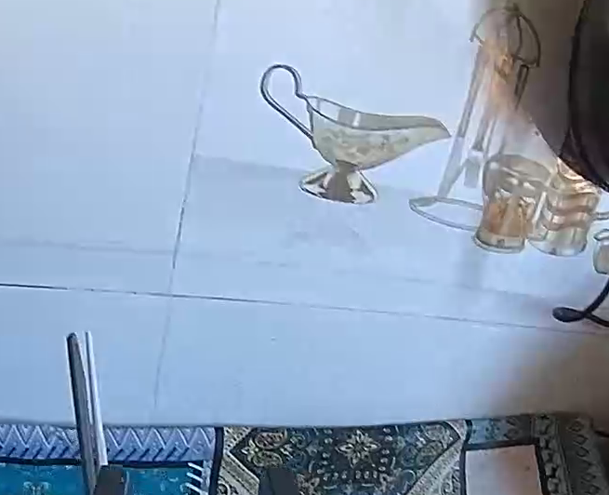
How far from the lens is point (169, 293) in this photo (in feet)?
1.217

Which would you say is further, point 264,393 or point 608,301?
point 608,301

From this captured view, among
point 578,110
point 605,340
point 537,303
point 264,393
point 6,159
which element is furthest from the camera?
point 605,340

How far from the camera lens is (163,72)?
0.312 m

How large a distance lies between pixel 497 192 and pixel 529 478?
0.301 m

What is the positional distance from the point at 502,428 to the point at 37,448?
0.431 meters

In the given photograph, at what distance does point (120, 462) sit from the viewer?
0.395 meters

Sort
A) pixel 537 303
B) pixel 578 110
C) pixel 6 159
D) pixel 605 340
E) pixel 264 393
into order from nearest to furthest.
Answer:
pixel 6 159 < pixel 578 110 < pixel 264 393 < pixel 537 303 < pixel 605 340

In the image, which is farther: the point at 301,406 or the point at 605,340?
the point at 605,340

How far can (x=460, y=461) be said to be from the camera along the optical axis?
0.508 metres

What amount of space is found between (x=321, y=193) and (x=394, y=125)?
6.7cm

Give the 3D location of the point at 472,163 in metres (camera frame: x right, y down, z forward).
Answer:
(0.123, -0.063, 0.400)

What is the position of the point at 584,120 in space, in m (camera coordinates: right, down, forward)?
(0.202, -0.096, 0.369)

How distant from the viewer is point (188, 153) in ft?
1.104

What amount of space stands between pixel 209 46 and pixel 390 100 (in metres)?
0.120

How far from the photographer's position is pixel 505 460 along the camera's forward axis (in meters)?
0.525

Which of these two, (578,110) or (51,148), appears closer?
(51,148)

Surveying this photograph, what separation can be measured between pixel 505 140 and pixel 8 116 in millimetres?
332

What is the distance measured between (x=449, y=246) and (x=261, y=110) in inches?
6.99

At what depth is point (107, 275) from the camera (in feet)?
1.155

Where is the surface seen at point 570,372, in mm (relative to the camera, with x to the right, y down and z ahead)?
(281, 116, 539)

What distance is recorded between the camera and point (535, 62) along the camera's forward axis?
381 mm

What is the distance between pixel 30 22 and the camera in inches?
10.81
